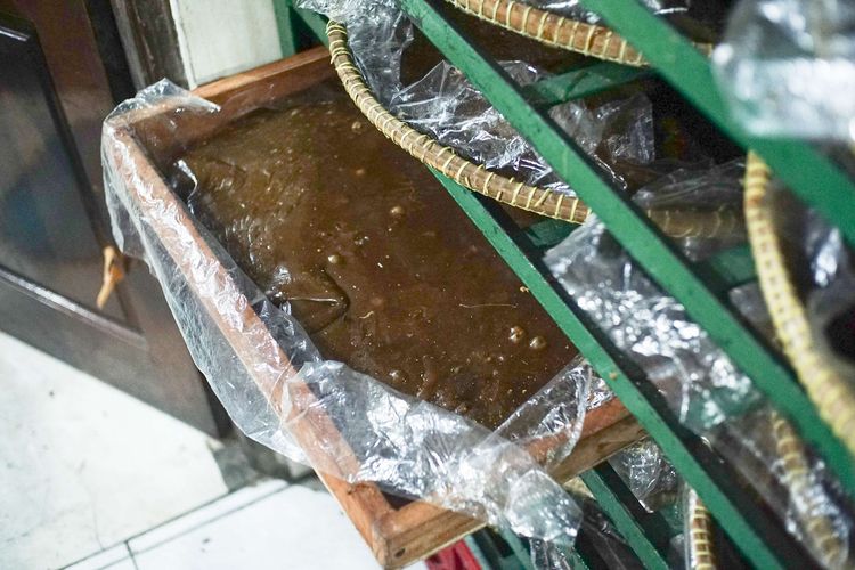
Tell me how far into the scene the woven rattan basket at (491, 178) sits, measured from the camera. In centimeters, please. No need to be exact.
Answer: Its depth is about 164 centimetres.
